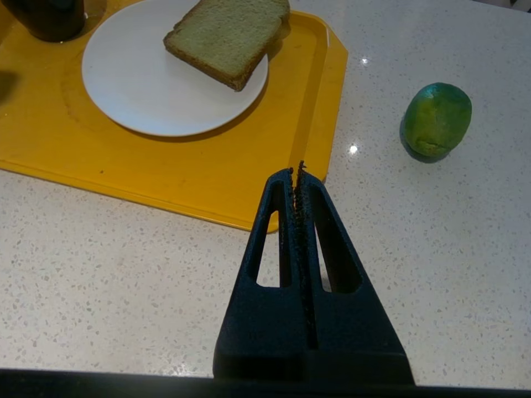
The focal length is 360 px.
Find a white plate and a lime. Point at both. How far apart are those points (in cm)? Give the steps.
White plate: pixel (155, 94), depth ≈ 37.4 cm
Lime: pixel (437, 115), depth ≈ 34.3 cm
Difference across the image ≈ 28.3 cm
Depth difference = 37.4 - 34.3 = 3.1 cm
Straight-line distance = √(difference across the image² + depth difference²) = √(28.3² + 3.1²) = 28.5 cm
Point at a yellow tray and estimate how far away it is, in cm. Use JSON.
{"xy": [5, 114], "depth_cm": 38.1}
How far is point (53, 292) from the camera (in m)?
0.309
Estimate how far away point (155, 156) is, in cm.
36.8
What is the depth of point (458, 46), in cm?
45.1
